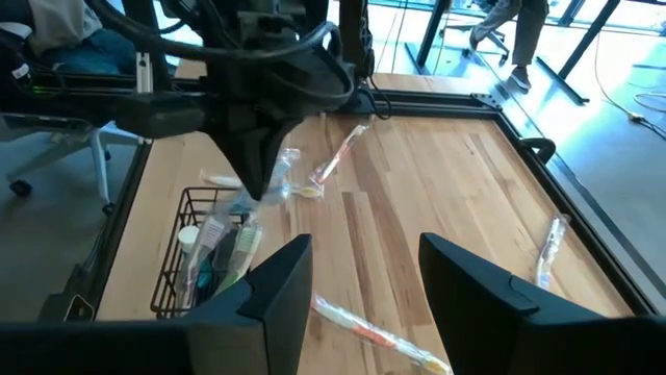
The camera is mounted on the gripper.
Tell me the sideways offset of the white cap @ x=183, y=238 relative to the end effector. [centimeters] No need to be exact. From here, 18 centimeters to the left.
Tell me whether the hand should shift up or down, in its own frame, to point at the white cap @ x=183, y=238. Move the gripper down.
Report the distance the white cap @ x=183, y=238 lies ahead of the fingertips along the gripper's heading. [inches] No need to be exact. Roughly 8 inches ahead of the tips.
